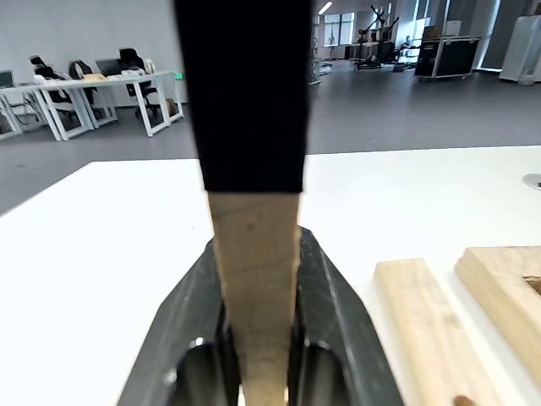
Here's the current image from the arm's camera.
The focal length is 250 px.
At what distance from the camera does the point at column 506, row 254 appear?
18.2 cm.
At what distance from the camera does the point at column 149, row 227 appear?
28.7 cm.
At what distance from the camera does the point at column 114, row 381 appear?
15.1 cm.
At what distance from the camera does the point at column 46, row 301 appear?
20.6 cm.
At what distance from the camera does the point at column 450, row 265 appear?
21.2 cm.
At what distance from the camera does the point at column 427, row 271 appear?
17.8 cm.
